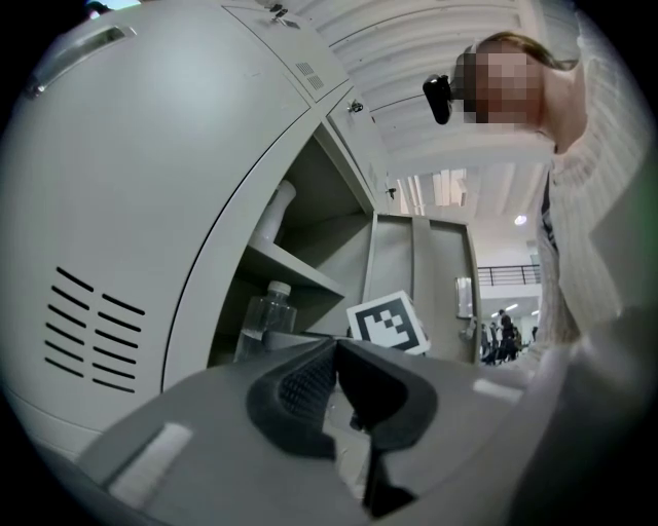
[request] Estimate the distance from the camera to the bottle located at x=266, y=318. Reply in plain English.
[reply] Relative to the camera, the bottle located at x=266, y=318 sits at a depth of 0.221 meters.
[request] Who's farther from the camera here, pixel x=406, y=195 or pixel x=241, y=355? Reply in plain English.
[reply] Between pixel x=406, y=195 and pixel x=241, y=355, the object deeper in the scene is pixel x=406, y=195.
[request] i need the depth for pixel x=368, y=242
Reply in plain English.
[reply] Pixel x=368, y=242 appears at a camera distance of 0.374 meters.
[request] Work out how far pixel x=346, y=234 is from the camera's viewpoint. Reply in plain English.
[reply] Pixel x=346, y=234 sits 0.427 meters from the camera.
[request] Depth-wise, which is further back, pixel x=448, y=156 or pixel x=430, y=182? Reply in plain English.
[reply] Comparing how far pixel x=448, y=156 and pixel x=430, y=182 are from the camera, the farther is pixel x=430, y=182.
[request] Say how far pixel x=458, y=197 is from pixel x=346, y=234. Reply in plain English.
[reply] In the real scene, pixel x=458, y=197 and pixel x=346, y=234 are separated by 5.629 meters, point to point.
